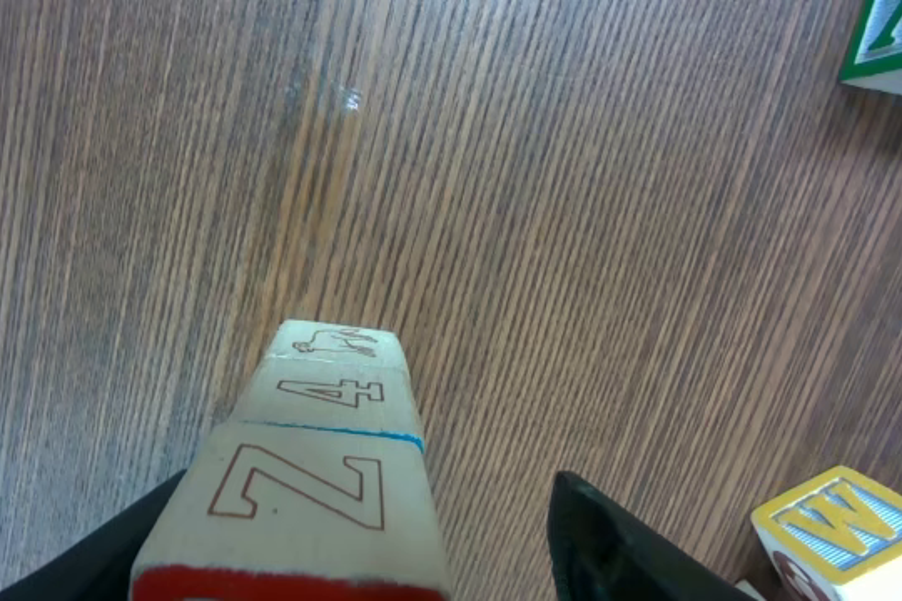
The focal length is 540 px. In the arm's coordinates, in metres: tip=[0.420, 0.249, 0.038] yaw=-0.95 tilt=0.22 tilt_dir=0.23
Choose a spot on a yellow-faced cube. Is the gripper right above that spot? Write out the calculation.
Yellow-faced cube: at (836, 526)
Where the gripper would land: (363, 391)
Offset right in the picture ≈ 0.120 m
Offset up in the picture ≈ -0.032 m
Picture right, in the arm's axes = (cos(yaw), sin(yaw)) = (cos(-0.95), sin(-0.95)) = (0.582, -0.813)
Picture up, in the arm's axes = (-sin(yaw), cos(yaw)) = (0.813, 0.582)
Move = offset right × picture right + offset up × picture up = 0.120 × (0.582, -0.813) + (-0.032) × (0.813, 0.582) = (0.044, -0.116) m
New position = tip + move = (0.420, 0.249) + (0.044, -0.116) = (0.464, 0.133) m
Length of the move = √(0.044² + (-0.116)²) = 0.124 m
Lined up (within 0.02 m)? 0.124 ≥ 0.02, so no
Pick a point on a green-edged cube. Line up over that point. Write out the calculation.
Green-edged cube: at (879, 67)
Where the gripper would land: (363, 391)
Offset right in the picture ≈ 0.116 m
Offset up in the picture ≈ 0.079 m
Picture right, in the arm's axes = (cos(yaw), sin(yaw)) = (cos(-0.95), sin(-0.95)) = (0.582, -0.813)
Picture up, in the arm's axes = (-sin(yaw), cos(yaw)) = (0.813, 0.582)
Move = offset right × picture right + offset up × picture up = 0.116 × (0.582, -0.813) + 0.079 × (0.813, 0.582) = (0.132, -0.048) m
New position = tip + move = (0.420, 0.249) + (0.132, -0.048) = (0.552, 0.201) m
Length of the move = √(0.132² + (-0.048)²) = 0.140 m
Lined up before moving (within 0.02 m)? 0.140 ≥ 0.02, so no
